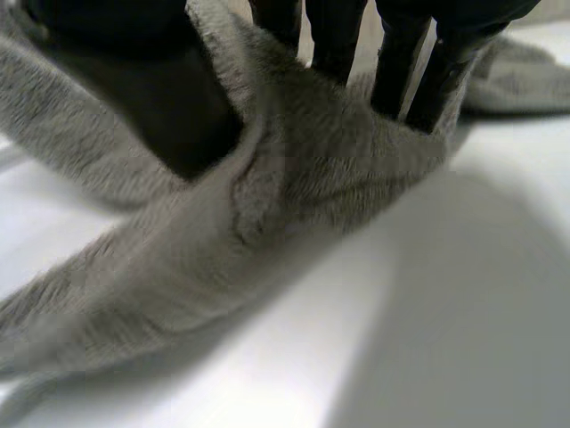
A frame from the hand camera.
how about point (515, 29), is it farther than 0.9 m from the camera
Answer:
No
